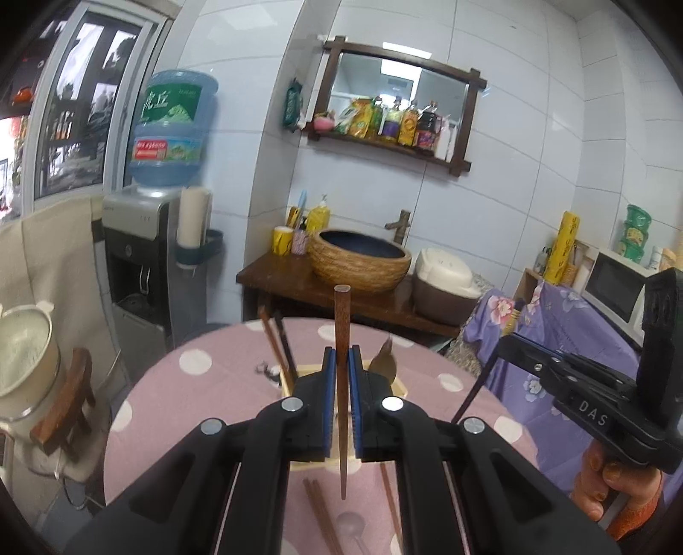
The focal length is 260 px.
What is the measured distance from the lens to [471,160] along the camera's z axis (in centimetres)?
100.7

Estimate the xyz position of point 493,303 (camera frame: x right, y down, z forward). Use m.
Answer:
(0.543, 0.059, 0.827)

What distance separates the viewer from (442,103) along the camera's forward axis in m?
0.923

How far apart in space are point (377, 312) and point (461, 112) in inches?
39.39

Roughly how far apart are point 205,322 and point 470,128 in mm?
1459

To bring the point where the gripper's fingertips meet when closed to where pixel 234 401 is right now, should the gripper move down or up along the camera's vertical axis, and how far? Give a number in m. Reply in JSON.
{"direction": "down", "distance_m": 0.161}

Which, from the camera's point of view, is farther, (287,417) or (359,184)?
(359,184)

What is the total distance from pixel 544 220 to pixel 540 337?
25.94 inches

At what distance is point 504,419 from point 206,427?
1.984ft

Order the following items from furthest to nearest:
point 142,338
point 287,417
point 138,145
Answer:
point 142,338 → point 138,145 → point 287,417

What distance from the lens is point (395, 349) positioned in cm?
64.3

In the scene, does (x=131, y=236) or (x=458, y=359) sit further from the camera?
(x=458, y=359)

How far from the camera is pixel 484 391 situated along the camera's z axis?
1.745ft

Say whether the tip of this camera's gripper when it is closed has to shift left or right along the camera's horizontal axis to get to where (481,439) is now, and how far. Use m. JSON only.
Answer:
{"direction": "right", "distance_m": 0.038}

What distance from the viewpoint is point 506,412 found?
462mm

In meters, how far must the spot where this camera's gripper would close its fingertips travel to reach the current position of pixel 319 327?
0.541

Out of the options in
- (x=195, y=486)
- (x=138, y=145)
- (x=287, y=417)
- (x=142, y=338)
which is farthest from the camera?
(x=142, y=338)

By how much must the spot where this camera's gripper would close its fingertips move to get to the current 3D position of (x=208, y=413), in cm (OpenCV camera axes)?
(-21.8, 17.1, 22.0)

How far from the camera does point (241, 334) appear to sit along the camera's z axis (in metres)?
0.560

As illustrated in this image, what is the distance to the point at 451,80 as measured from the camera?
2.832 feet

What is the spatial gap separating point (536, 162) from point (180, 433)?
5.335ft

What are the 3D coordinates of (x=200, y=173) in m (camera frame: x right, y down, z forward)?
(-0.514, -0.413, 0.783)

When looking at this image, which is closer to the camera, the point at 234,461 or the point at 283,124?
the point at 234,461

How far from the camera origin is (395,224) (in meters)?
1.057

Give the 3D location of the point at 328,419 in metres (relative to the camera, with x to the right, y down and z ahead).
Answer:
(-0.004, 0.040, 0.072)

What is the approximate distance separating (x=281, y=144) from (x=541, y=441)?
1.499 meters

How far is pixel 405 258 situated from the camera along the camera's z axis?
905 millimetres
